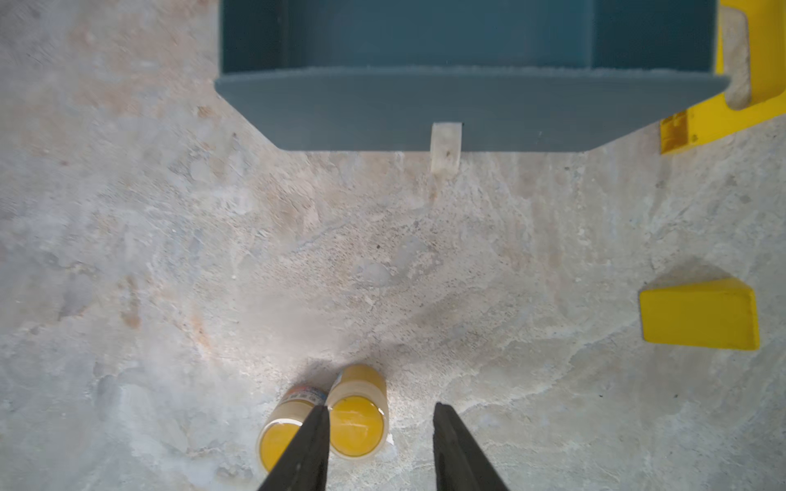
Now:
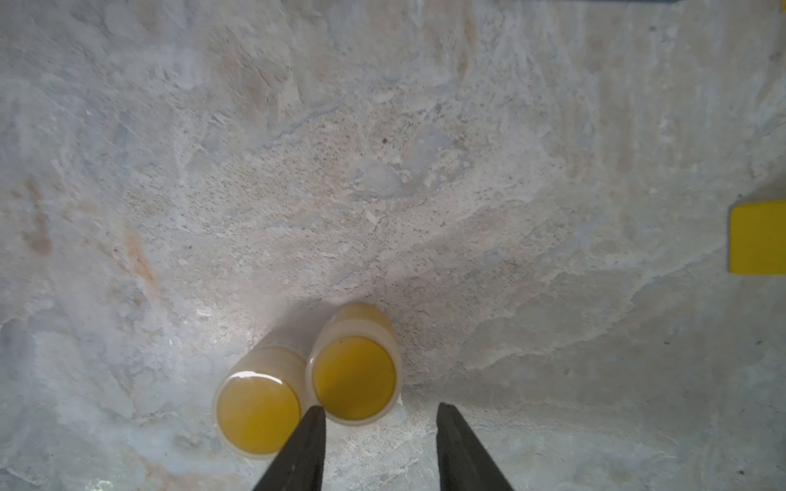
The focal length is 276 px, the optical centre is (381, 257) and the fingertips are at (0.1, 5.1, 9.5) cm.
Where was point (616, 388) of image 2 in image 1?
[564, 432]
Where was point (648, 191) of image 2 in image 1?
[574, 280]
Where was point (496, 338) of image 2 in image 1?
[465, 392]
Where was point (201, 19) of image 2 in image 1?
[254, 169]
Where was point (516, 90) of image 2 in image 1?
[471, 211]
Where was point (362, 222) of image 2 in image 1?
[362, 304]
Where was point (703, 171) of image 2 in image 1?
[615, 265]
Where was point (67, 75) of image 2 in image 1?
[162, 207]
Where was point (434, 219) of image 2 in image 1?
[415, 302]
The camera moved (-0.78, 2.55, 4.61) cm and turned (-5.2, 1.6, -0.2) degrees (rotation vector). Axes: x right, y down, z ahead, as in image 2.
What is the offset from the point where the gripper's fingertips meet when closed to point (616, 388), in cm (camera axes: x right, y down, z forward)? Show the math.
Match in image 1: (564, 432)
Lens distortion: small
With the camera's turn undone = (564, 432) rotated by (5.2, -1.6, 0.2) degrees = (544, 397)
Parallax in x = 544 - 616 = -72 px
Pixels from centre = 544 - 381 = 163 px
Depth = (focal length · move right - pixels from centre · move ahead) / parallax = (276 · (-0.78) - 163 · 4.61) / (-72) = (-215.28 - 751.43) / (-72) = -966.71 / (-72) = 13.4 cm
Right of the camera ≈ 11.5 cm
Down from the camera ≈ 5.9 cm
Offset = (right, down, depth) - fingertips = (11.5, 5.9, 13.4) - (0.1, 5.1, 9.5) = (11.4, 0.8, 3.9) cm
Between the fingers? no
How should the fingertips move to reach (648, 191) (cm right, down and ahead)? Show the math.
Match in image 1: (574, 280)
Lens distortion: small
With the camera's turn undone = (574, 280) rotated by (5.2, -1.6, 0.2) degrees = (562, 255)
Parallax in x = 562 - 648 = -86 px
Pixels from centre = 562 - 381 = 181 px
Depth = (focal length · move right - pixels from centre · move ahead) / parallax = (276 · (-0.78) - 181 · 4.61) / (-86) = (-215.28 - 834.41) / (-86) = -1049.69 / (-86) = 12.2 cm
Right of the camera = (x - centre x) · depth / focal length = (648 - 381) · 12.2 / 276 = 11.8 cm
Down from the camera = (y - centre y) · depth / focal length = (191 - 257) · 12.2 / 276 = -2.9 cm
Offset = (right, down, depth) - fingertips = (11.8, -2.9, 12.2) - (0.1, 5.1, 9.5) = (11.7, -8.0, 2.7) cm
Between the fingers? no
